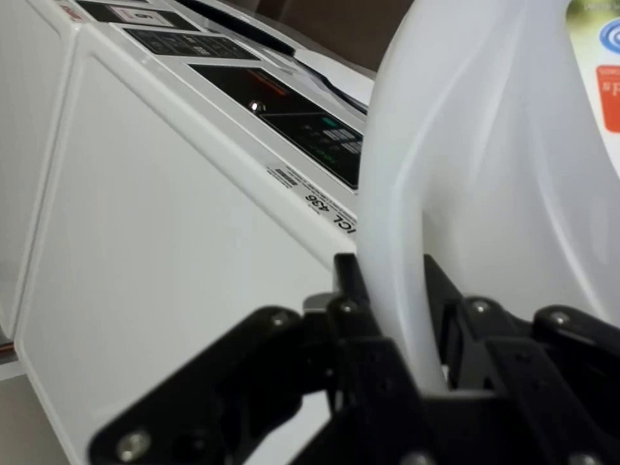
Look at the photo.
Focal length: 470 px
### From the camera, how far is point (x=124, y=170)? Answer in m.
0.638 m.

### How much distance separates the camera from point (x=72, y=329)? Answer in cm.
Its depth is about 76.8 cm.

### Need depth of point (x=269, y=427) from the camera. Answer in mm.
Around 117 mm.

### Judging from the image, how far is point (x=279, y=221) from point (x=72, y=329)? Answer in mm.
It comes to 506 mm.

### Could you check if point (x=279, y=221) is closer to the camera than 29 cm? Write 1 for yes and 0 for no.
0

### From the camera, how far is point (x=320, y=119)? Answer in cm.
Depth: 65.1 cm.

